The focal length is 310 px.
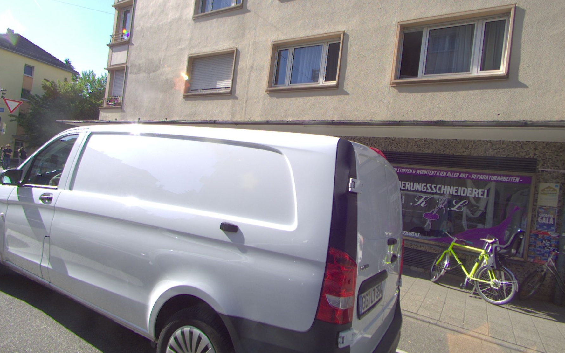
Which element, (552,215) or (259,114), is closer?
(552,215)

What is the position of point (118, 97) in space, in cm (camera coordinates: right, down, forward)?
(-705, -324, 1363)

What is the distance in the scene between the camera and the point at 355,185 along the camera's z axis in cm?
172

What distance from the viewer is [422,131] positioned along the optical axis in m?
6.49

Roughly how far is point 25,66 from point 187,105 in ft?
129

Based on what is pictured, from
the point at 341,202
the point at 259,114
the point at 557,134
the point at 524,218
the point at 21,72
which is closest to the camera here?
the point at 341,202

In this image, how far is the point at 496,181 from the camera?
6241mm

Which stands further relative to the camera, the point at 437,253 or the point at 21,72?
the point at 21,72

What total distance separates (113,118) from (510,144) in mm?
14123

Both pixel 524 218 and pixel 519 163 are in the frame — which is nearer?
pixel 519 163

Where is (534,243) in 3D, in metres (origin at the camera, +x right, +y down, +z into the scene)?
(4.83, 1.24, 5.92)

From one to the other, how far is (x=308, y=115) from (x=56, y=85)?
43785 millimetres

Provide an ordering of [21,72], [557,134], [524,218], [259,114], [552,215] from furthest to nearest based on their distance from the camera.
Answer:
[21,72], [259,114], [524,218], [552,215], [557,134]

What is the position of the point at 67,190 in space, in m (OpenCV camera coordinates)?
(-2.00, 0.13, 2.93)

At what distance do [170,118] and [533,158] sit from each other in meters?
10.8

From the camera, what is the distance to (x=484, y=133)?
6046 millimetres

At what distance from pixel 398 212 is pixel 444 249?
509 centimetres

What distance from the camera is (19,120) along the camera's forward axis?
108ft

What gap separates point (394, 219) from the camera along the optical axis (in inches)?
85.0

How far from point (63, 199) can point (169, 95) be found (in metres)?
9.82

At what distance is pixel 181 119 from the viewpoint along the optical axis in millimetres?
11474

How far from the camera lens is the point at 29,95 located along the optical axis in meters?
38.0

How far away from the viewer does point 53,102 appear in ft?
112
